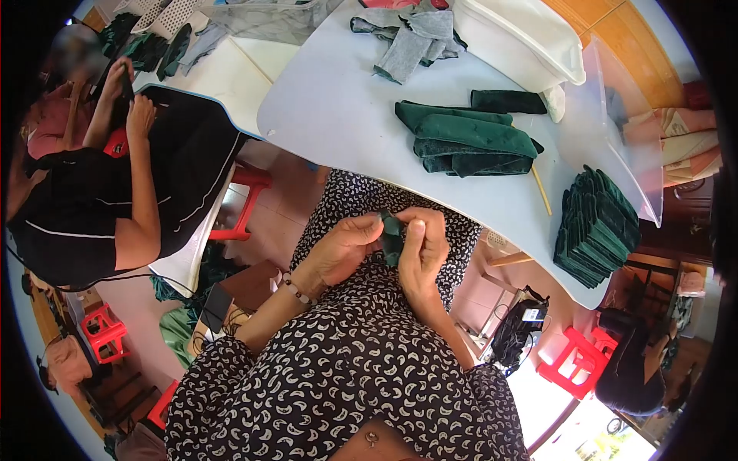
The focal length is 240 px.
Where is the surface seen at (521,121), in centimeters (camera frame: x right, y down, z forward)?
(26.4, -18.0, 31.9)

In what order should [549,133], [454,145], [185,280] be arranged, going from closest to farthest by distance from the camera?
1. [454,145]
2. [549,133]
3. [185,280]

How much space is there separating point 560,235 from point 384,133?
33.9 cm

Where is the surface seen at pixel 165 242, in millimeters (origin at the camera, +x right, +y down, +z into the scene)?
(-521, 45, 438)

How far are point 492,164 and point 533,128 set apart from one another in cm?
14.0

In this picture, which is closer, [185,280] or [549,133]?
[549,133]

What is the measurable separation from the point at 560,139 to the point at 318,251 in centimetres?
47.1

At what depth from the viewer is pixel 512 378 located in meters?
1.058

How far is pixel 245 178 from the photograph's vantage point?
32.65 inches

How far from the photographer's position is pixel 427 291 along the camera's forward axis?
12.11 inches

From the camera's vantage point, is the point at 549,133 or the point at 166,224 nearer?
the point at 549,133

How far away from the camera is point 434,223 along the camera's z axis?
28.0 centimetres

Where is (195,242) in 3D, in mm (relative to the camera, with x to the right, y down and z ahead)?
(-533, 52, 581)

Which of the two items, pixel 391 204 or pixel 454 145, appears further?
pixel 391 204

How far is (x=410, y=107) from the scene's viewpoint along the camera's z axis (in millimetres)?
283

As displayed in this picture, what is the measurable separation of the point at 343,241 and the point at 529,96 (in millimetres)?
403

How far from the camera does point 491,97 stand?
29.6 centimetres

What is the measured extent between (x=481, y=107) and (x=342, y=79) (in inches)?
8.32

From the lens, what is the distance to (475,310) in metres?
1.062

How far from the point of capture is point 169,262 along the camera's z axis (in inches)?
23.02

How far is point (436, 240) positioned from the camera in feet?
0.920

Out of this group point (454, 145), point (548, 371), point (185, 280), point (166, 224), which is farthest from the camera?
point (548, 371)

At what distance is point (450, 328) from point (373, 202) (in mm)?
340
